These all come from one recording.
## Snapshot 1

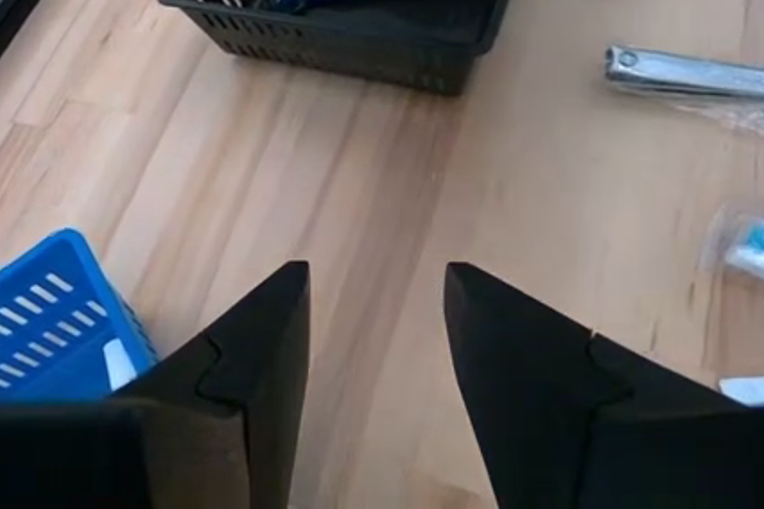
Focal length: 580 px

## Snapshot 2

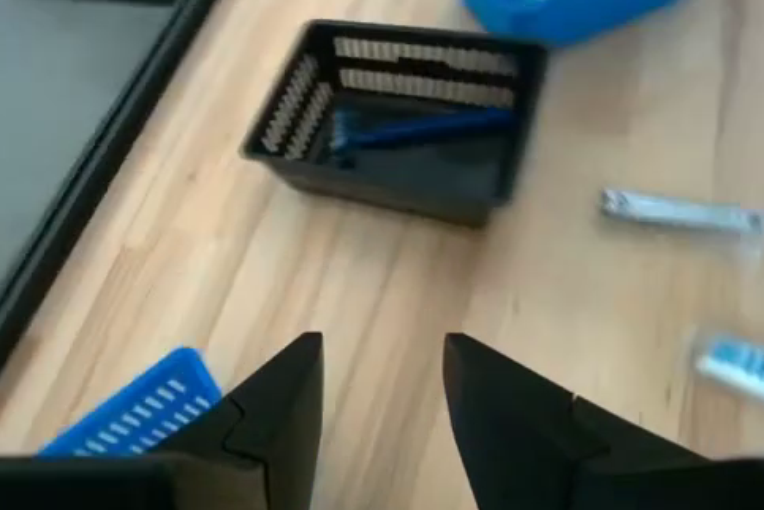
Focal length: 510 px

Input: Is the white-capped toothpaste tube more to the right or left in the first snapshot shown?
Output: right
